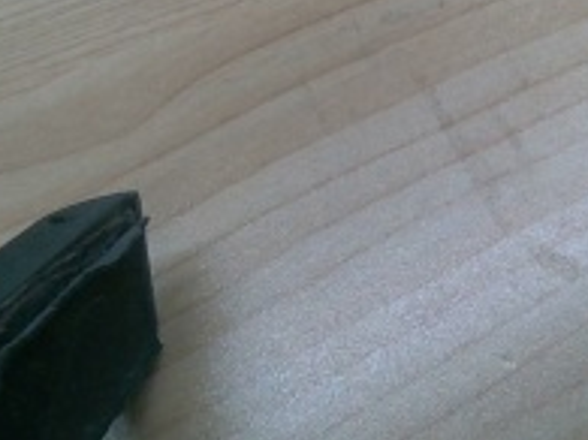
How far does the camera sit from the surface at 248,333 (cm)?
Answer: 10 centimeters
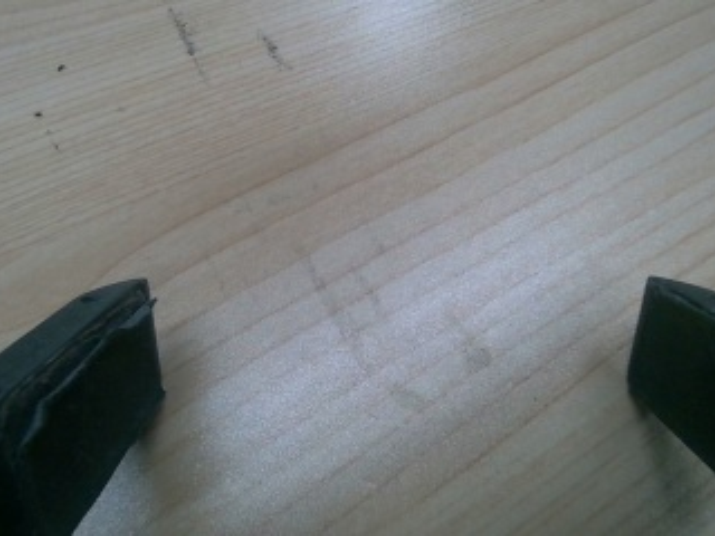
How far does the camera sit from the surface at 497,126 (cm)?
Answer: 13 centimeters
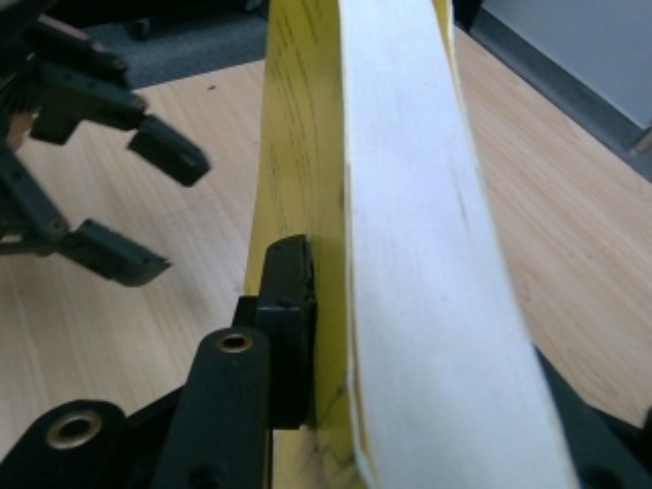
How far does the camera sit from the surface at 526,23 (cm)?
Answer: 149 centimeters
